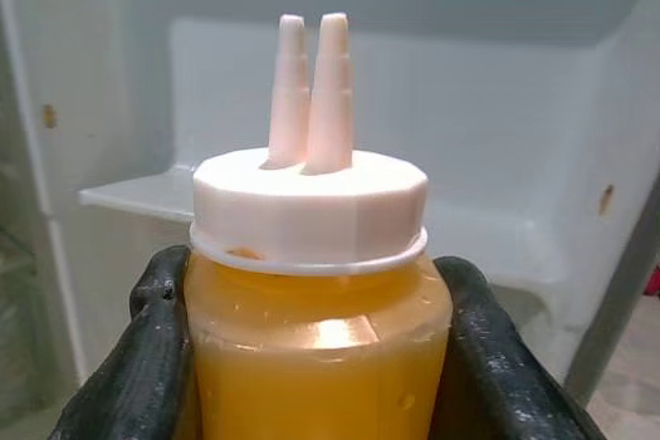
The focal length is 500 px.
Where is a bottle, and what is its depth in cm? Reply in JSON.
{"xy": [317, 299], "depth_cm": 6.4}
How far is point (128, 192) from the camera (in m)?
0.345
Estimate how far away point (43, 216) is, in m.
0.347
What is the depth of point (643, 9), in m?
0.223
